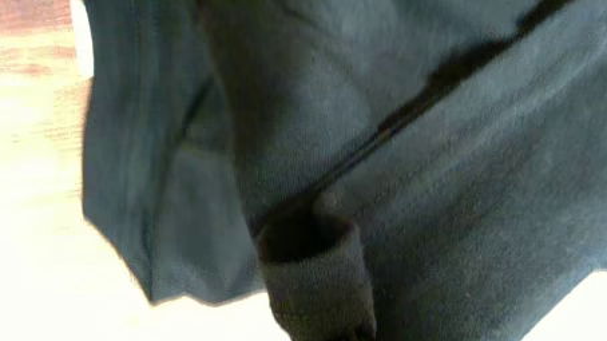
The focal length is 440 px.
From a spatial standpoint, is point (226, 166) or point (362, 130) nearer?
point (362, 130)

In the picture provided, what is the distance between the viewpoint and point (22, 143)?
0.686ft

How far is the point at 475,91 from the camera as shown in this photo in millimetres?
184

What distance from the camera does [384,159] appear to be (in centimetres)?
18.7

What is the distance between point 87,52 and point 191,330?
173mm

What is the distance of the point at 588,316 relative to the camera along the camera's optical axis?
0.29 m

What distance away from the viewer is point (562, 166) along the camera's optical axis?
7.45 inches

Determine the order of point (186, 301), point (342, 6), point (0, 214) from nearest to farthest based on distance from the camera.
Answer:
point (342, 6)
point (0, 214)
point (186, 301)

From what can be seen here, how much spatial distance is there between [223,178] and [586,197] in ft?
0.57

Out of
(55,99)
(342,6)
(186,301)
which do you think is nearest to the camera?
(342,6)

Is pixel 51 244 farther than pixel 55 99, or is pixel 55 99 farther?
pixel 51 244

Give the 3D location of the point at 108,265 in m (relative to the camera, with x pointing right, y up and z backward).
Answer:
(-0.105, -0.052, -0.247)

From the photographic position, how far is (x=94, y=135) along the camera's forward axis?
207mm

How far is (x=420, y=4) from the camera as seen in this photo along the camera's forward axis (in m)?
0.18

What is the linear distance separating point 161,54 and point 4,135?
8.1 cm

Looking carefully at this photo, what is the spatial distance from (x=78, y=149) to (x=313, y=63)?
0.379 feet

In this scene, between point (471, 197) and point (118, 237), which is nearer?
point (471, 197)

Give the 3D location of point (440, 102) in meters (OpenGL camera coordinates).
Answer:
(0.060, 0.030, -0.185)

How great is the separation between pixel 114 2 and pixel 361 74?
10.0 cm

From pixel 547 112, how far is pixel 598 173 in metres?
0.04

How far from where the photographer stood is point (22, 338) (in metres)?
0.28

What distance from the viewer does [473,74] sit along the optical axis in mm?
184

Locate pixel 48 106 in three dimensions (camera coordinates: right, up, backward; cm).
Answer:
(-10.8, 2.7, -20.0)
